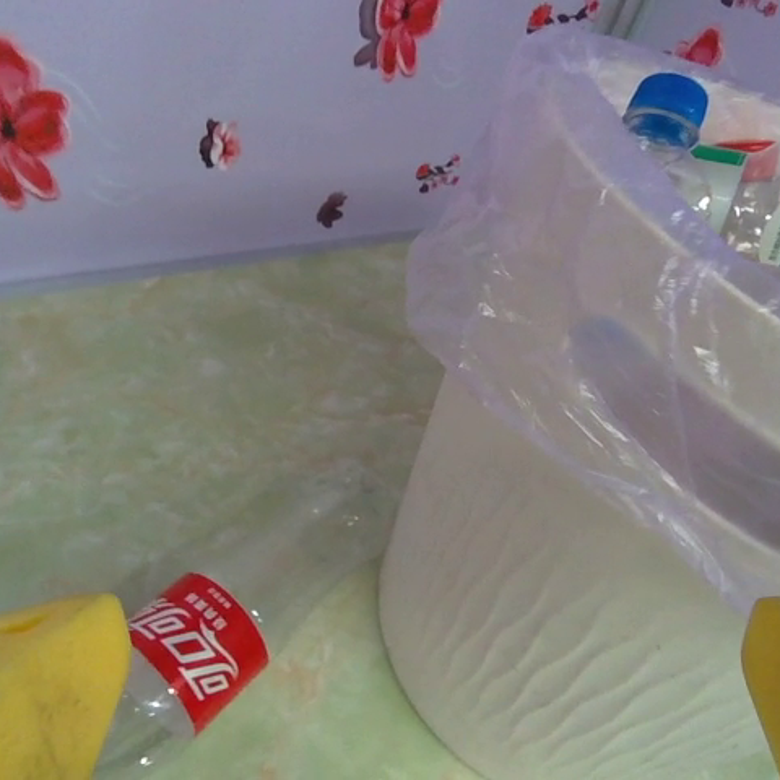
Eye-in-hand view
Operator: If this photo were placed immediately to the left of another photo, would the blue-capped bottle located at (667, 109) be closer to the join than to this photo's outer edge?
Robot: yes
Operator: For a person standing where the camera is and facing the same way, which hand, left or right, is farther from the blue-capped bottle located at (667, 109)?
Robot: left
